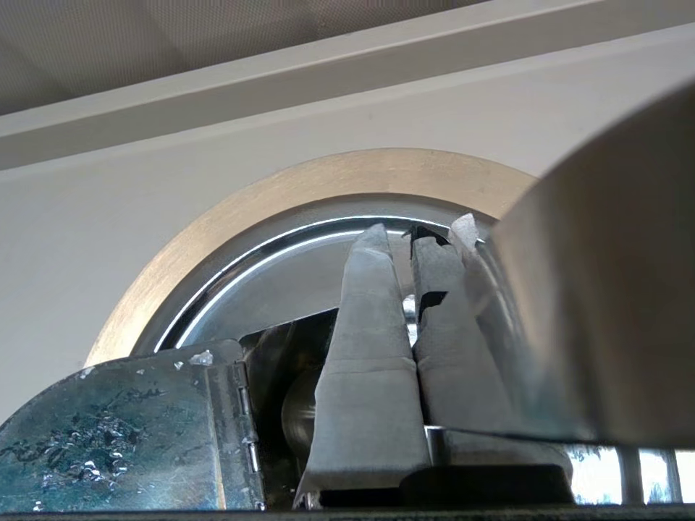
Based on this photo, what's the distance between the surface at x=322, y=55 and the surface at x=156, y=343? Roughly is fine. Write numbers in words.
Answer: seventeen centimetres
which is deeper the surface at x=203, y=71 or the surface at x=625, y=70
Answer: the surface at x=203, y=71
Could you tell me how far apart the surface at x=203, y=71 and the surface at x=625, y=70 really are? Roughly is fine. Write numbers in words.
Answer: twenty-two centimetres
What's the distance to the surface at x=219, y=322 from the camera position? Roughly is fine. Write numbers in words.
Answer: twenty-three centimetres
